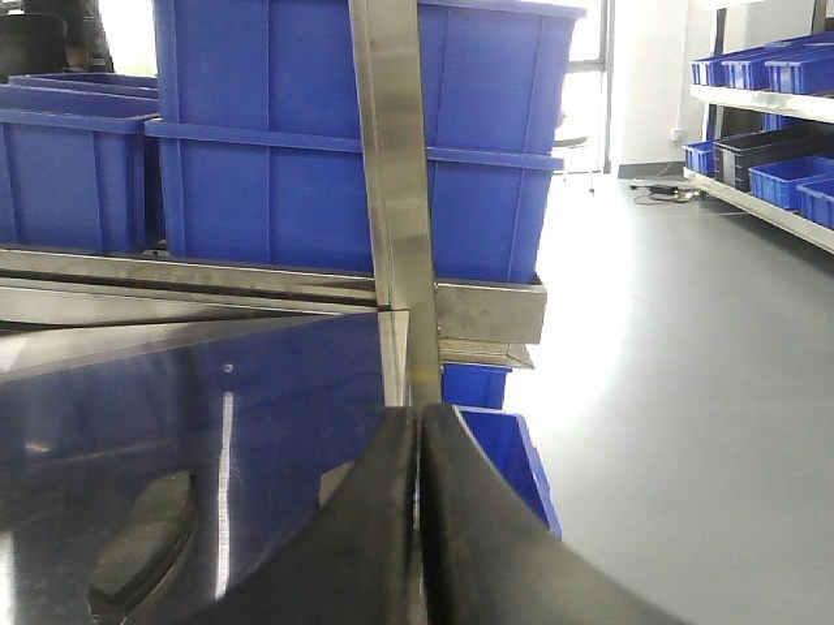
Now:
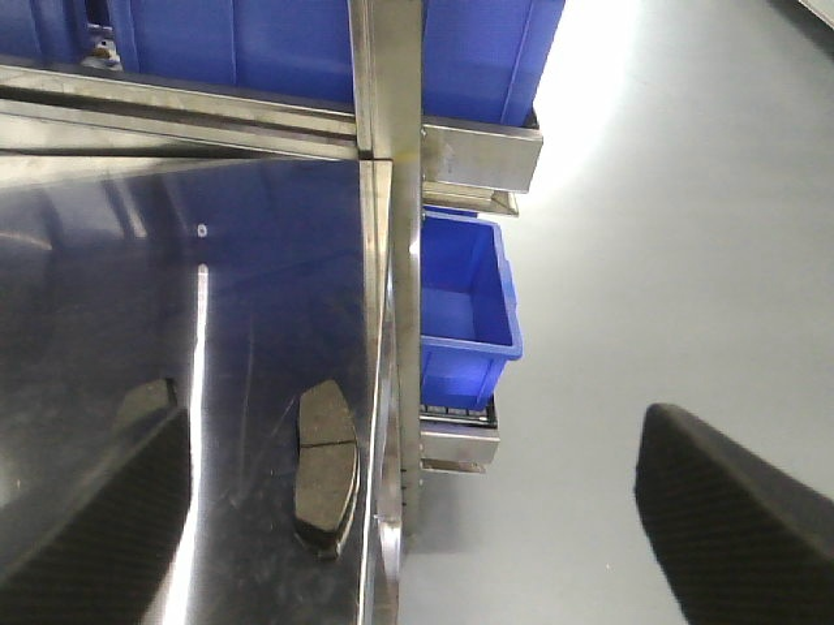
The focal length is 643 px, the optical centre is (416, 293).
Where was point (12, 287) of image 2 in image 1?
[48, 417]
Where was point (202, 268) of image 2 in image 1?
[228, 394]
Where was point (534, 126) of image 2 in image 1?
[538, 283]
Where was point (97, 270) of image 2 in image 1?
[130, 400]
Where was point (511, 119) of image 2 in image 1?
[516, 279]
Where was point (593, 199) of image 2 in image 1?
[617, 407]
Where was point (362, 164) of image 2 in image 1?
[381, 314]
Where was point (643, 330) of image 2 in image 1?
[694, 536]
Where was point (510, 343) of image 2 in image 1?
[547, 525]
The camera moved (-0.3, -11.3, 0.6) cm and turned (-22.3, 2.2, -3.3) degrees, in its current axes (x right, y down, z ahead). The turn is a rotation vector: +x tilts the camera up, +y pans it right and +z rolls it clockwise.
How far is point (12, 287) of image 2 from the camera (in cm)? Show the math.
Match in image 1: (48, 417)
Lens distortion: small
Corrected for the turn = (48, 417) rotated by (22.3, -2.2, 3.3) degrees = (12, 140)
Shift in y = 140 - 287 = -147 px
Pixels from centre = 140 - 293 = -153 px
Depth = (focal length × move down - pixels from centre × move ahead) / shift = (643 × (-11.3) - (-153) × 0.6) / (-147) = (-7265.9 - (-91.8)) / (-147) = -7174.1 / (-147) = 48.8 cm
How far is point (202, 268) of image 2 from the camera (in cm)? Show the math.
Match in image 1: (228, 394)
Lens distortion: small
Corrected for the turn = (228, 394) rotated by (22.3, -2.2, 3.3) degrees = (199, 128)
Shift in y = 128 - 268 = -140 px
Pixels from centre = 128 - 293 = -165 px
Depth = (focal length × move down - pixels from centre × move ahead) / shift = (643 × (-11.3) - (-165) × 0.6) / (-140) = (-7265.9 - (-99)) / (-140) = -7166.9 / (-140) = 51.2 cm
